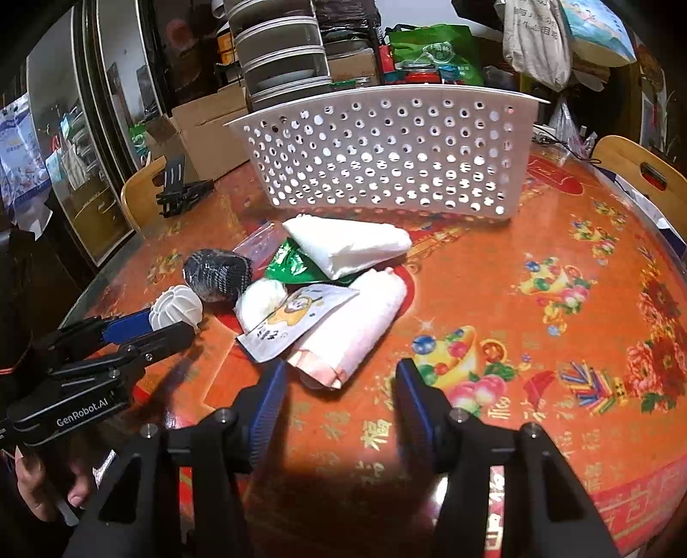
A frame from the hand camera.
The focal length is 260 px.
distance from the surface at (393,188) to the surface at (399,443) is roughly 19.6 centimeters
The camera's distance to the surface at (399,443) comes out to 11.0 centimeters.
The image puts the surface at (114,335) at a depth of 14.3 centimeters.
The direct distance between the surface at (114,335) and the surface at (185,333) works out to 6.8 centimeters.
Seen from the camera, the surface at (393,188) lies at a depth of 21.6 centimeters.
